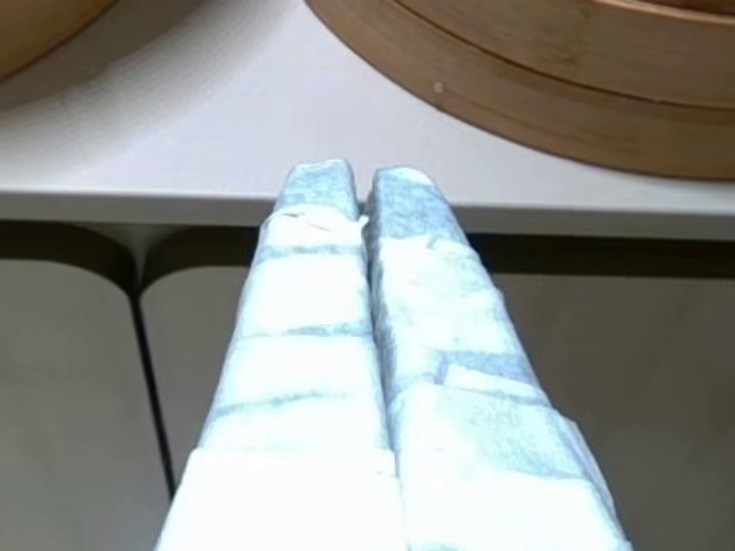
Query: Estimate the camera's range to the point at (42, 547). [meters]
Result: 0.626 m.
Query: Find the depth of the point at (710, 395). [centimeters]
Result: 43.6 cm.
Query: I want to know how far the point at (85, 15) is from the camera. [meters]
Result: 0.349 m.
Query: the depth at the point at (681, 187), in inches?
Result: 13.1 in.
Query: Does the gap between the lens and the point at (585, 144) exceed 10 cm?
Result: Yes.
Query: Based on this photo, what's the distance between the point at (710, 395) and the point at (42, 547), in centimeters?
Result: 40.6 cm.
